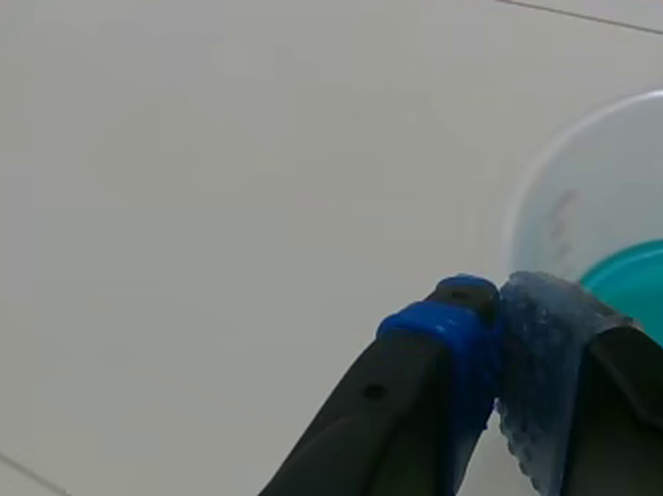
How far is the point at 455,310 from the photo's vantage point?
102 millimetres

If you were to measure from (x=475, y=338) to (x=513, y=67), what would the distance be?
0.245m

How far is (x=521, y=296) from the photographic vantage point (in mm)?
104

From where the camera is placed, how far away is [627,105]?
0.641ft

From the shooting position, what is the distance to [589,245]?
234 mm

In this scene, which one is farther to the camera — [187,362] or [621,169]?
[187,362]

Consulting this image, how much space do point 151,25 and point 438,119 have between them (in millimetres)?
163

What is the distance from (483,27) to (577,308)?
0.874ft

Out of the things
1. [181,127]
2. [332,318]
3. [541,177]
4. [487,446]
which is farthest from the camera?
[181,127]

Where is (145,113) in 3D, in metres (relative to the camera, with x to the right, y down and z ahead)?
(-0.082, -0.060, 0.370)

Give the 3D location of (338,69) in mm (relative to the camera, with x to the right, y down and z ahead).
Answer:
(4, -78, 351)

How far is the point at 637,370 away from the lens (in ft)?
0.269

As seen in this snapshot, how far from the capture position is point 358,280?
0.292 metres

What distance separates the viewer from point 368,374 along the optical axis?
89 mm

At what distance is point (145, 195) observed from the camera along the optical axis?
1.127 feet

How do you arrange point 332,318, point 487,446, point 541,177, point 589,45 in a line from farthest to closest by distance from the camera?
point 589,45, point 332,318, point 487,446, point 541,177

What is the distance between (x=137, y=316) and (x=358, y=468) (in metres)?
0.252

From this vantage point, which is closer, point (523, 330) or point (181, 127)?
point (523, 330)

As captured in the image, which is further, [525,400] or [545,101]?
[545,101]

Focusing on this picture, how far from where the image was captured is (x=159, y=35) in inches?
15.58

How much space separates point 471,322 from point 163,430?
20.4 centimetres

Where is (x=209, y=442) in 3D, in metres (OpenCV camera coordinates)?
(-0.041, 0.067, 0.275)

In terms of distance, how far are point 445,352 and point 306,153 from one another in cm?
24.3
